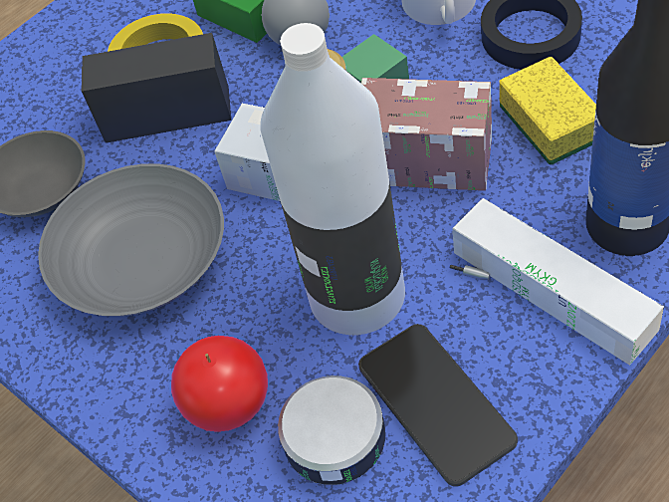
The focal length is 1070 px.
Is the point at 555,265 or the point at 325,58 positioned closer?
the point at 325,58

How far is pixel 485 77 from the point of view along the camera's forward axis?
110.4cm

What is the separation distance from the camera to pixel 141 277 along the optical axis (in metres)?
1.01

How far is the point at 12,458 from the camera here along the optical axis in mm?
1685

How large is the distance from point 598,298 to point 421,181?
0.22m

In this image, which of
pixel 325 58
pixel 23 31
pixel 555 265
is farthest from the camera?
pixel 23 31

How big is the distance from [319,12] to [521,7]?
0.22 meters

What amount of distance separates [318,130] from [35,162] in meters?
0.47

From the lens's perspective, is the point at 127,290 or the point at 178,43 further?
the point at 178,43

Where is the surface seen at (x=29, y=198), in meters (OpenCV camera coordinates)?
(-0.306, -0.052, 1.084)

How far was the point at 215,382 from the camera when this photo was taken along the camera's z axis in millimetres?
853

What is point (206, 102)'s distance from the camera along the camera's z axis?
109.1 centimetres

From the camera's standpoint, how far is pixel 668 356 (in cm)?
163.2

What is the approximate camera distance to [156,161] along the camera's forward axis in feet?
3.60

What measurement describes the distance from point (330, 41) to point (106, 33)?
0.26 metres

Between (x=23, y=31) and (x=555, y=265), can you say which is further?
(x=23, y=31)

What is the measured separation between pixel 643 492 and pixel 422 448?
769 mm

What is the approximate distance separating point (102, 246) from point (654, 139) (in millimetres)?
524

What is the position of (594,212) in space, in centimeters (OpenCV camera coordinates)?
(23.0, -3.4, 93.7)

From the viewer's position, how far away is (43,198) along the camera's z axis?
108.2cm

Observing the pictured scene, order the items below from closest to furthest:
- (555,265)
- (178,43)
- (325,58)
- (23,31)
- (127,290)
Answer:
(325,58) → (555,265) → (127,290) → (178,43) → (23,31)

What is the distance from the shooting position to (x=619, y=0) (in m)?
1.15

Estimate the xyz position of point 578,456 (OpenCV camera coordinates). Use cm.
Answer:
(35.9, 30.2, 155.6)
